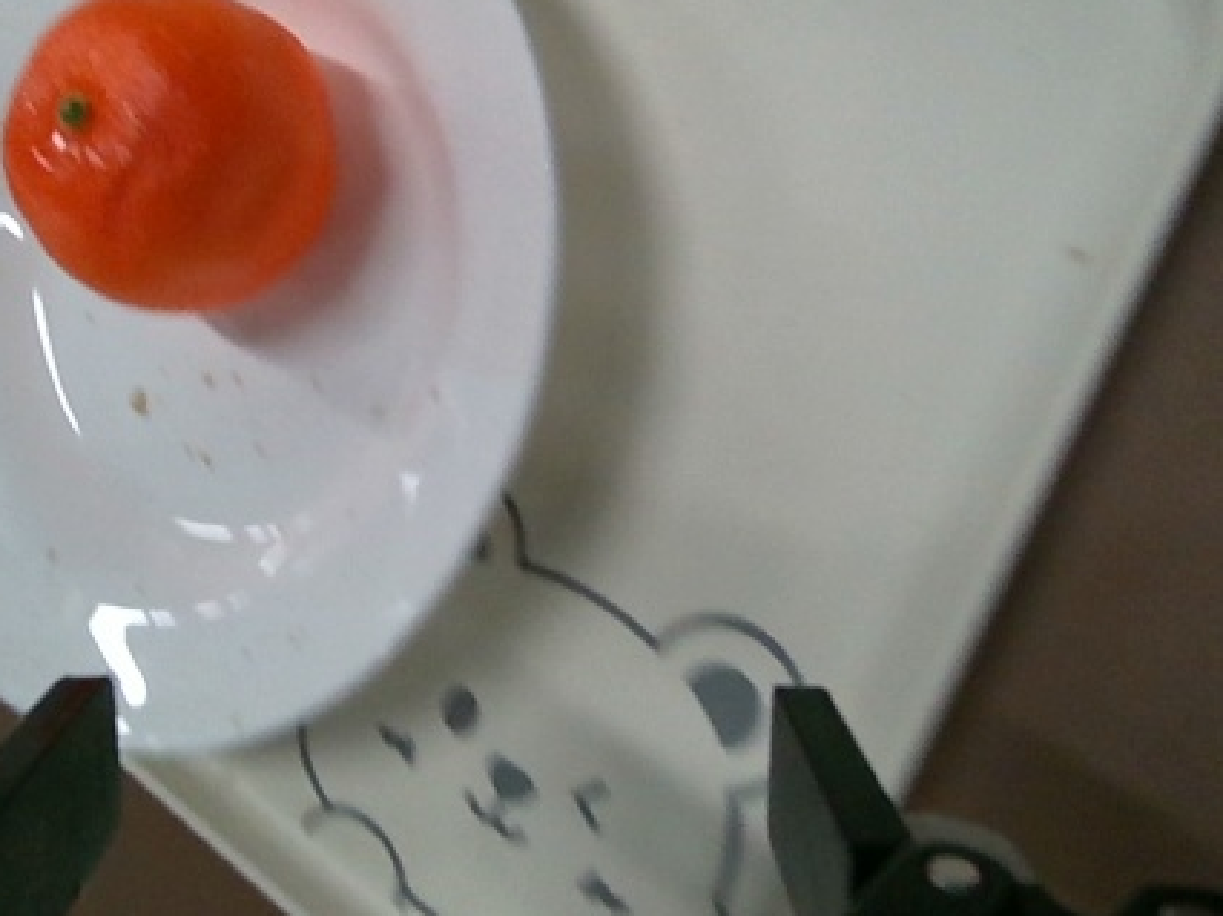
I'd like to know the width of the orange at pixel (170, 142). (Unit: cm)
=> 7.1 cm
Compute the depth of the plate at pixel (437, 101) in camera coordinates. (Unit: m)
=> 0.240 m
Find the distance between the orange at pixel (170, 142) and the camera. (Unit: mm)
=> 219 mm
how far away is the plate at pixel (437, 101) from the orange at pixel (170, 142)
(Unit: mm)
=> 56 mm
